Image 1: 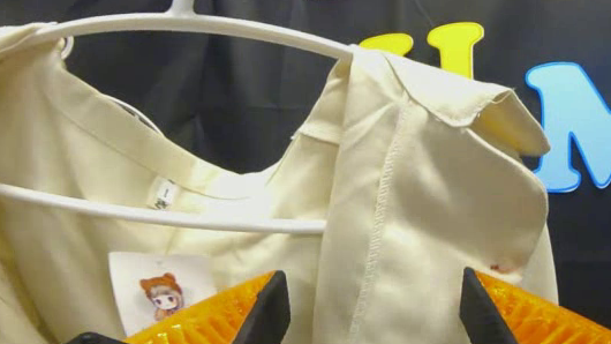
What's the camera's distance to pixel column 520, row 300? It's about 107 millimeters away.
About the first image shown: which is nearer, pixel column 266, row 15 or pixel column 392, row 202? I'd say pixel column 392, row 202.
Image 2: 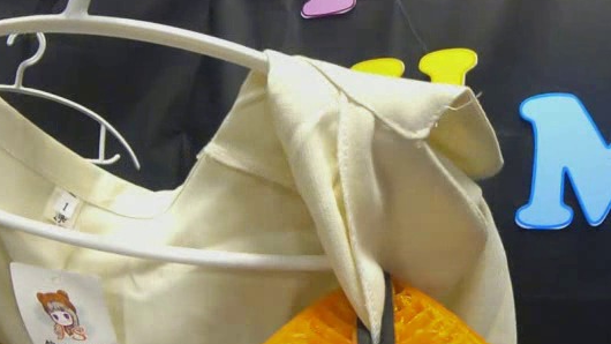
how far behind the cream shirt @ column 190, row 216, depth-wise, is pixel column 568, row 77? About 379 millimeters further away.
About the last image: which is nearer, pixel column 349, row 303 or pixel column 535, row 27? It looks like pixel column 349, row 303 is nearer.
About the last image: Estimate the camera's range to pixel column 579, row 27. 528 millimeters, roughly.
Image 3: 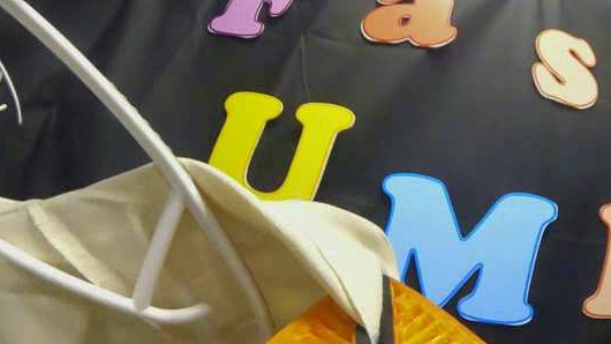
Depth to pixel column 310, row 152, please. It's roughly 725 millimeters from the lens.
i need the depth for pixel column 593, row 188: It's 589 millimeters away.
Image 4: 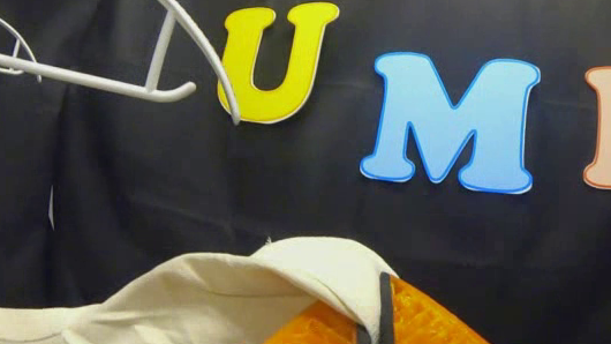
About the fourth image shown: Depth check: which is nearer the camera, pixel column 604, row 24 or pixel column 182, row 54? Should be pixel column 604, row 24.
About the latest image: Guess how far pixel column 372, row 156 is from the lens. Depth: 722 millimeters.
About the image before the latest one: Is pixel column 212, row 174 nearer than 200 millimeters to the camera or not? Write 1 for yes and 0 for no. 1
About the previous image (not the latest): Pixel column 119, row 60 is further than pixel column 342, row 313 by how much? Something like 763 millimeters.
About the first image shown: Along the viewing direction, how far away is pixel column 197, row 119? 1064 millimeters or so.
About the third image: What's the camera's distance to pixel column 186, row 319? About 160 millimeters.
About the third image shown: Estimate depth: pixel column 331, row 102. Maybe 752 millimeters.
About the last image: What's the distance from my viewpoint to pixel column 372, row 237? Looks like 720 millimeters.
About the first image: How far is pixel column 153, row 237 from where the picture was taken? 176 millimeters or so.
